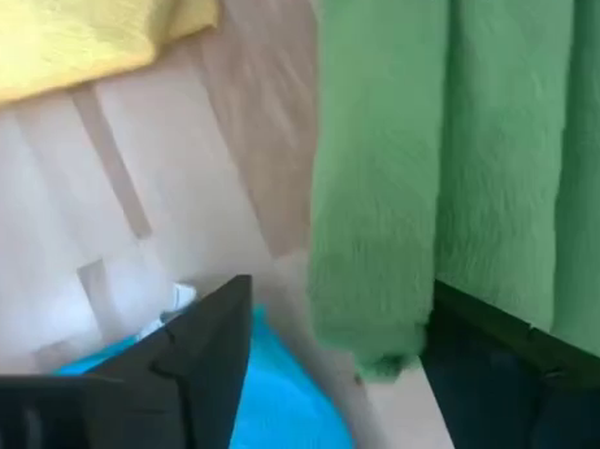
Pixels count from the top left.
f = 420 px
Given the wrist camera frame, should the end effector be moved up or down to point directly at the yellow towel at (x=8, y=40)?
up
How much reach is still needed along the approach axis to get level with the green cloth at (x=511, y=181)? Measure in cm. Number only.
1.0
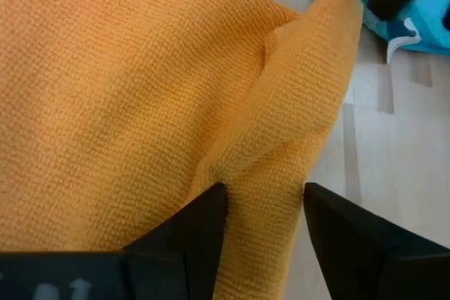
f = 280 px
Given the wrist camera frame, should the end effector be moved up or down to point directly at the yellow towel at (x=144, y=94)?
up
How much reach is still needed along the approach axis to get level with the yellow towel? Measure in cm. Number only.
1.8
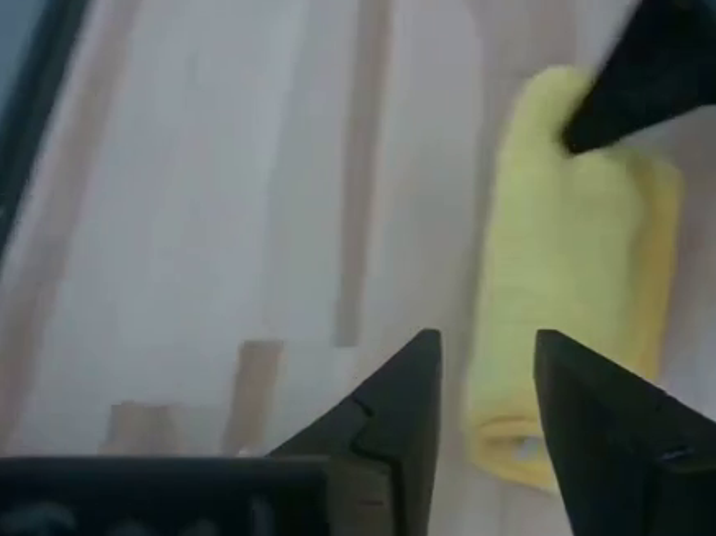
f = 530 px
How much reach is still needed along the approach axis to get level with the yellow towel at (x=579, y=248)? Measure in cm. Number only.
10.5
